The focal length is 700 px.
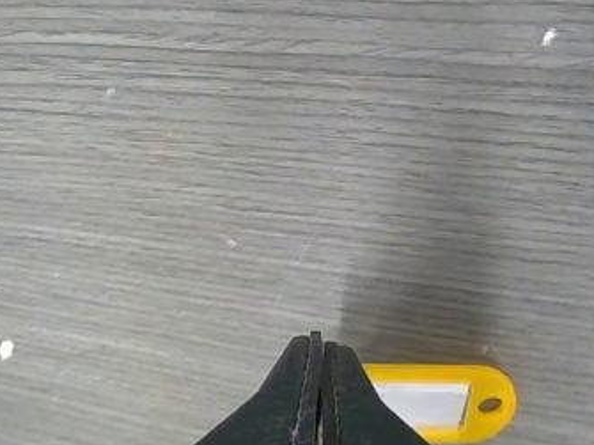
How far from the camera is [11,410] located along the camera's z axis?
21.1 cm

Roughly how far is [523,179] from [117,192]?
107mm

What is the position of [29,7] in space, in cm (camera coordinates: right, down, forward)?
(-7.4, -5.9, 20.0)

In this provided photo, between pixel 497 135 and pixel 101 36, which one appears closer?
pixel 497 135

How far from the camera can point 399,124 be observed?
168 mm

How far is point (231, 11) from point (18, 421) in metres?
0.135

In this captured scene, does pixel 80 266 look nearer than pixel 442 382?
No

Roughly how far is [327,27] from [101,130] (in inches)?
2.69

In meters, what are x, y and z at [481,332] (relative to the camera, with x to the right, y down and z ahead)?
(0.044, 0.027, 0.164)

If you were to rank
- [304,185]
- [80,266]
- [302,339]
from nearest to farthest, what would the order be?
[302,339]
[304,185]
[80,266]

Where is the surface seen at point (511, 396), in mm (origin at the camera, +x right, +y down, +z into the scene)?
(51, 41, 159)

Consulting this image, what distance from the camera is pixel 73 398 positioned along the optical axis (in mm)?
203

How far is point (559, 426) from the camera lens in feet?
0.520

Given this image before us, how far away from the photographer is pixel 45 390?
0.206m

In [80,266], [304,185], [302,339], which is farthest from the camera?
[80,266]

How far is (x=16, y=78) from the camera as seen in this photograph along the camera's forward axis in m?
0.203

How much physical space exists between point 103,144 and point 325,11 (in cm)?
7.0

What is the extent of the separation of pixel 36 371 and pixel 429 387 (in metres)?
0.118

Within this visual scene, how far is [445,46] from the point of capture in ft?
0.538

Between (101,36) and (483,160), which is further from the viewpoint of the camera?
(101,36)

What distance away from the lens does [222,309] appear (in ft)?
0.610

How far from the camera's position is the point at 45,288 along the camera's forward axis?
0.204 metres

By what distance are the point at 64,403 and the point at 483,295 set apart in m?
0.125
